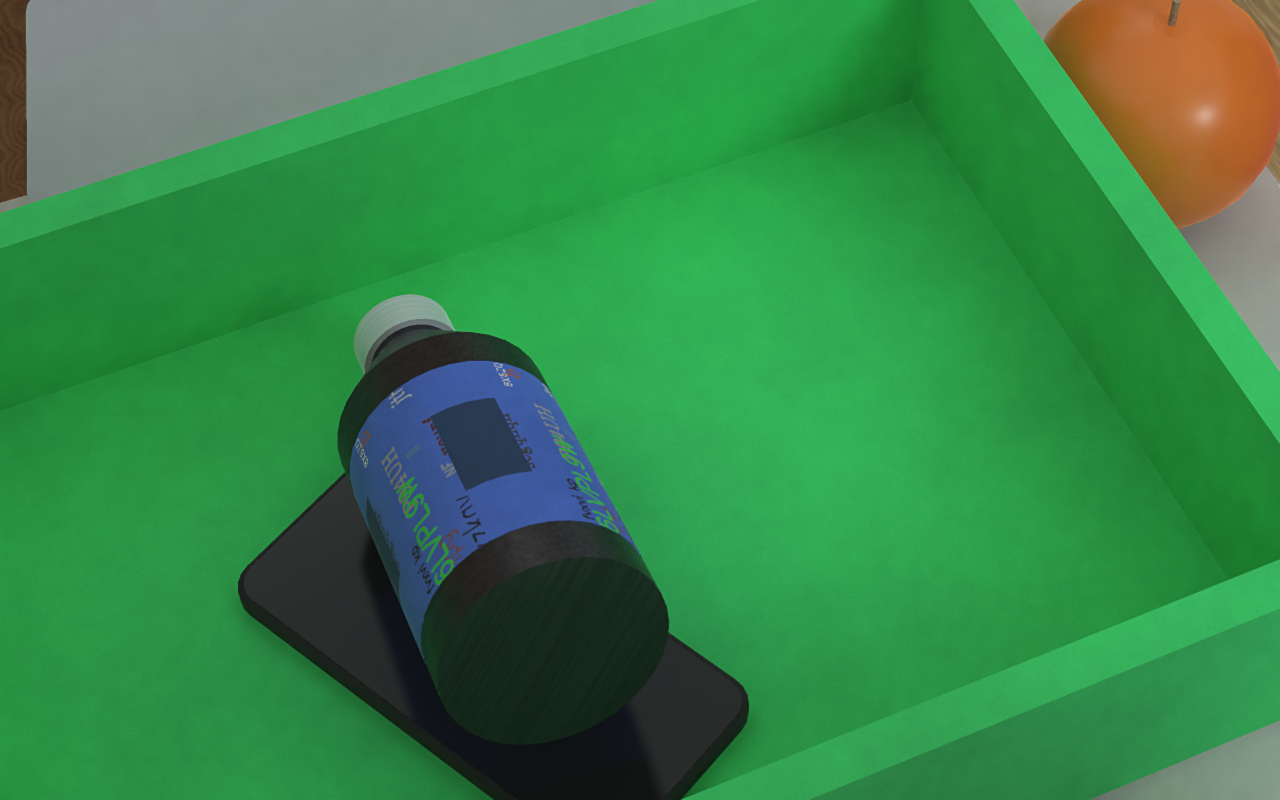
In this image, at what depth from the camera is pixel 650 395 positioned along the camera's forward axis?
2.524 ft

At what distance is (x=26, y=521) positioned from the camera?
0.745m

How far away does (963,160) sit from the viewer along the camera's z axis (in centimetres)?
81.2

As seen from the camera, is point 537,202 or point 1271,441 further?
point 537,202

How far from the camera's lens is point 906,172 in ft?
2.687

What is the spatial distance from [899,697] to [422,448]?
0.510 feet

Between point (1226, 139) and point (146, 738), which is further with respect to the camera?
point (1226, 139)

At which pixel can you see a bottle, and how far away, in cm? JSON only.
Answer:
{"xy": [495, 530], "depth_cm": 63.4}

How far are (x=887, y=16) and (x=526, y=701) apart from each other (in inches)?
10.69

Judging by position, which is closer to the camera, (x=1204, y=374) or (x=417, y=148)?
(x=1204, y=374)

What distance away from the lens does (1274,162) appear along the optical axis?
77.52 inches

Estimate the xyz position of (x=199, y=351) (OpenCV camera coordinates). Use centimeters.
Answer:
(-13.7, -1.5, 78.0)

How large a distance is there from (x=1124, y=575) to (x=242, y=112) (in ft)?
1.084

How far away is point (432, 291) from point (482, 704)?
188 millimetres

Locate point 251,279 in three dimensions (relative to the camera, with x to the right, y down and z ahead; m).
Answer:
(-0.119, -0.037, 0.769)

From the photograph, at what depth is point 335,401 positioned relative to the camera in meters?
0.769

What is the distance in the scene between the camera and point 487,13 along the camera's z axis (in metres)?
0.865

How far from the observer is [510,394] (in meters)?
0.681
